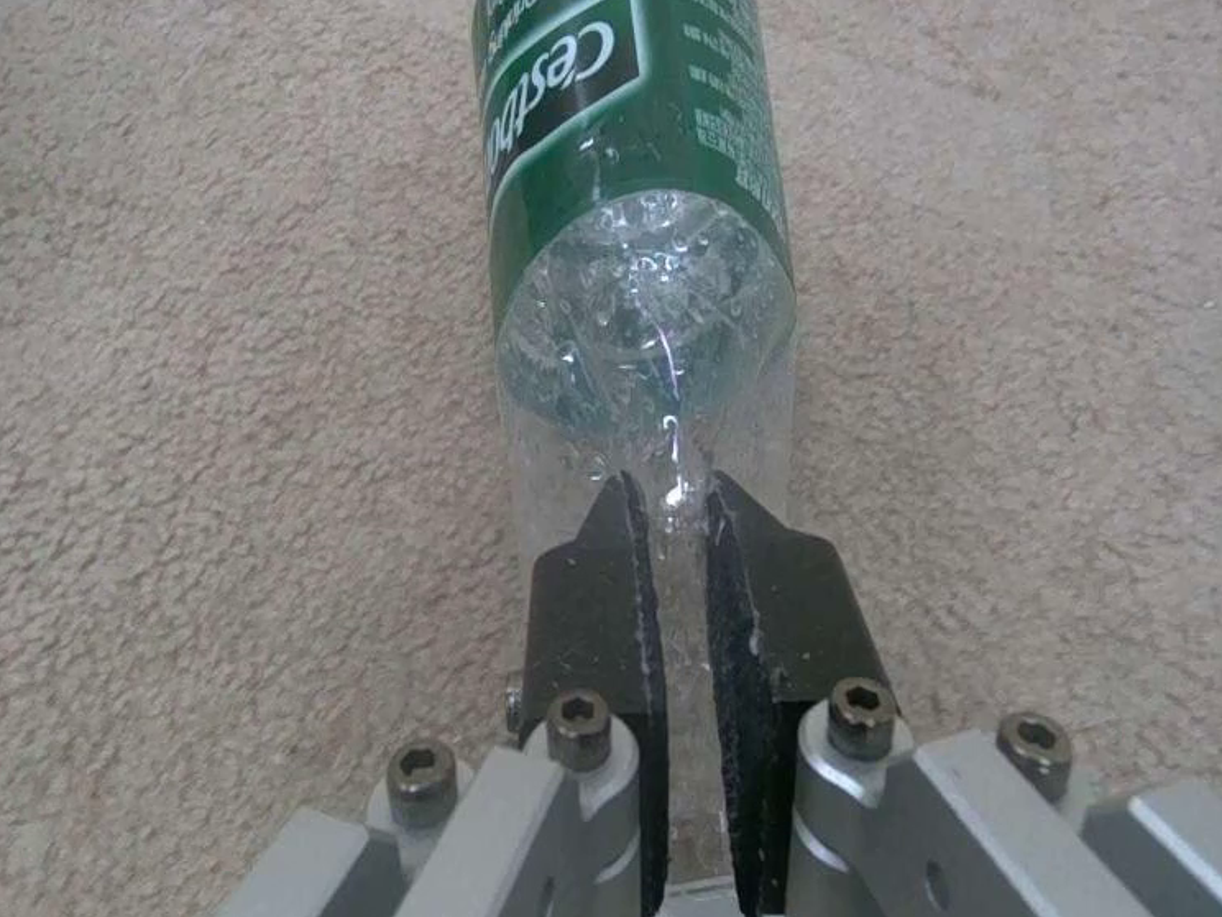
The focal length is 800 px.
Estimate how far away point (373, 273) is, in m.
0.196
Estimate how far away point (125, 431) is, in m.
0.174
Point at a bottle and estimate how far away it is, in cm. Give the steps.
Pixel: (639, 258)
Opposite edges: (489, 248), (785, 226)
Apparent span = sqrt((785 - 489)^2 + (248 - 226)^2) = 297 px
Physical span ≈ 5.2 cm
Depth = focal length * physical span / apparent span = 800 * 5.2 / 297 = 14.0 cm
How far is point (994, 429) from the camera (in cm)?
18.5
